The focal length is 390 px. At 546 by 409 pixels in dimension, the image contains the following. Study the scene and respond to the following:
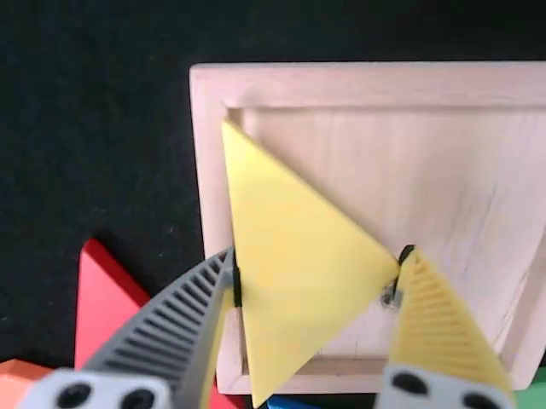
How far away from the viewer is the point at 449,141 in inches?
4.34

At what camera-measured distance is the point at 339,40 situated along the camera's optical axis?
0.326 feet

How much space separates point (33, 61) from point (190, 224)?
0.205 feet

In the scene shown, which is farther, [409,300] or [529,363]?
[529,363]

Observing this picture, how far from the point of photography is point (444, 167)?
11.4cm

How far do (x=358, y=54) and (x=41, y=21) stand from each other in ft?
0.268

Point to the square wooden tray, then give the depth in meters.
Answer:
(444, 170), 0.114 meters

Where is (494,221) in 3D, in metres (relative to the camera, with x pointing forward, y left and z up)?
(0.122, -0.072, -0.007)

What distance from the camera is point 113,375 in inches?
2.93

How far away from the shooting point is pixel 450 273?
0.132m

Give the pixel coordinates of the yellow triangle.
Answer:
(290, 265)

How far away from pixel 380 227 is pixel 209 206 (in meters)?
0.055

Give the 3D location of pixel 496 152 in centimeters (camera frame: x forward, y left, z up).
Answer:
(11.1, -6.7, 1.4)

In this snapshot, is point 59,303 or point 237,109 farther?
point 59,303

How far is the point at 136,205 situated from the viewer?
0.123 meters

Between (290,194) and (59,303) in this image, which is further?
(59,303)

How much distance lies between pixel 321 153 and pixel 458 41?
0.045 m

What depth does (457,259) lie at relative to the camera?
129 millimetres

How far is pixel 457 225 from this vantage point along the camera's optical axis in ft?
0.403
